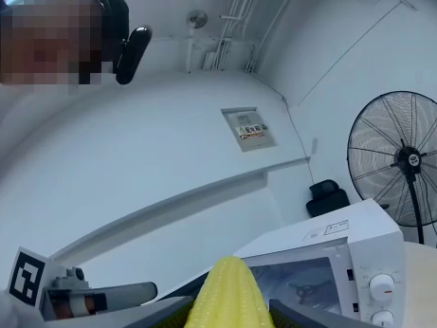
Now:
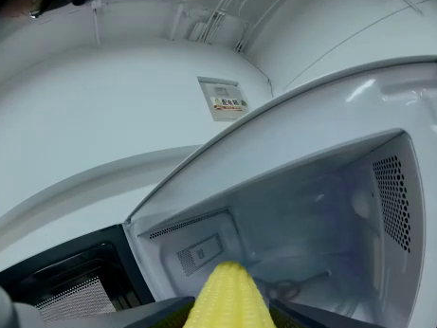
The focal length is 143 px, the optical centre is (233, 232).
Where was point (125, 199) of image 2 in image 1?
[178, 225]
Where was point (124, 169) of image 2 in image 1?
[174, 201]
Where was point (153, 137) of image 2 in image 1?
[195, 174]
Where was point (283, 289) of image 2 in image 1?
[305, 290]
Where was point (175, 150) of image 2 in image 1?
[215, 182]
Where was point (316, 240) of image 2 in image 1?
[325, 260]
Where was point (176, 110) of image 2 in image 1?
[210, 146]
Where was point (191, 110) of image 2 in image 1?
[221, 144]
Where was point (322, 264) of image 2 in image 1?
[328, 275]
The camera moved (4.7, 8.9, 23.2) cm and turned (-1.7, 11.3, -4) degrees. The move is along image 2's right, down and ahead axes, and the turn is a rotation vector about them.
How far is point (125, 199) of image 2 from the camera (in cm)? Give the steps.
Match in image 1: (178, 225)
Lens distortion: too large to triangulate
Depth by eye ≈ 80.0 cm
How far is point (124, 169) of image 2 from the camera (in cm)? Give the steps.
Match in image 1: (174, 201)
Lens distortion: too large to triangulate
Depth by eye ≈ 77.9 cm
